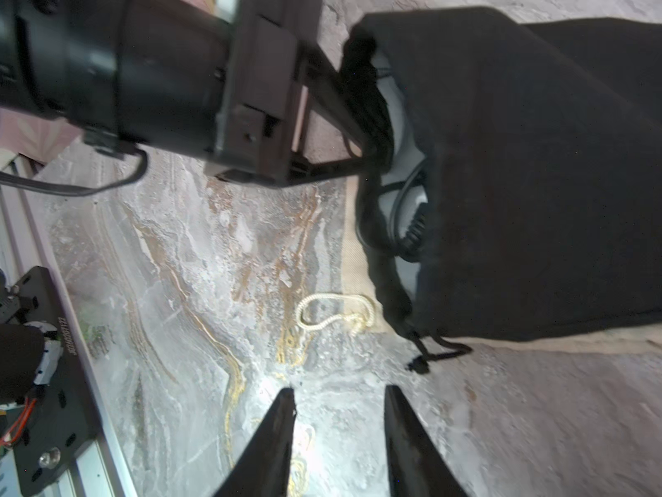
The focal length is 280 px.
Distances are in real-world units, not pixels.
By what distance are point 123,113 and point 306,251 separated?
15.9 centimetres

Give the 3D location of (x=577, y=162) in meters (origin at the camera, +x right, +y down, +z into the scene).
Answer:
(0.114, -0.037, 0.126)

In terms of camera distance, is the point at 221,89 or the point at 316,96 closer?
the point at 221,89

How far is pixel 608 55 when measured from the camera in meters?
0.163

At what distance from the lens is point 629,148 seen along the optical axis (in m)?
0.125

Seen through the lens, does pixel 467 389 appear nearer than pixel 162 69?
No

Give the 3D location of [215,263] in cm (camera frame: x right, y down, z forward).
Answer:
(-10.8, 1.3, 26.4)

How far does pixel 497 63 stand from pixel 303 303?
187 mm

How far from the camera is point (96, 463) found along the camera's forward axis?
23.4 cm

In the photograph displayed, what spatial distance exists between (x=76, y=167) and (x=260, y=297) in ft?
1.069

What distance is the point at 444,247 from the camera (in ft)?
0.391

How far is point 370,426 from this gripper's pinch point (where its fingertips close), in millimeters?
116

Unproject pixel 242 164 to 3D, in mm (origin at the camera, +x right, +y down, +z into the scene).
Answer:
(-30, -27, 95)

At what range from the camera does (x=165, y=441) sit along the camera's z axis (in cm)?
22.4

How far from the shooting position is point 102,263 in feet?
0.989

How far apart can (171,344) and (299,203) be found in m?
0.162

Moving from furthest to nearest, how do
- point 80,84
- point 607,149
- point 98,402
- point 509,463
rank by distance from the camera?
1. point 98,402
2. point 509,463
3. point 607,149
4. point 80,84

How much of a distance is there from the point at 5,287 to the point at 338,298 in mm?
363

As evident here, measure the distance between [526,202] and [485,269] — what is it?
3.5 cm

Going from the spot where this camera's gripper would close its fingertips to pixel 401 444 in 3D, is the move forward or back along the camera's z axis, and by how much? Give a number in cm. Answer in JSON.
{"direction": "back", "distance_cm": 2.5}

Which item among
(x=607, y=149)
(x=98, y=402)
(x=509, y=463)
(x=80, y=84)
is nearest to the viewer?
(x=80, y=84)

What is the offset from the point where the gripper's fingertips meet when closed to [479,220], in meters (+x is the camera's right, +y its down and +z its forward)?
(0.063, -0.061, 0.024)

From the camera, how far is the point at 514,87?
126mm

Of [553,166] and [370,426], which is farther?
[370,426]

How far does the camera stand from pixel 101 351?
266 mm

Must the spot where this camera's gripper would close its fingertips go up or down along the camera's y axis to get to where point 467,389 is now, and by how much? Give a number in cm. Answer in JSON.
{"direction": "down", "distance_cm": 3.6}

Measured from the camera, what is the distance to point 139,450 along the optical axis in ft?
0.746
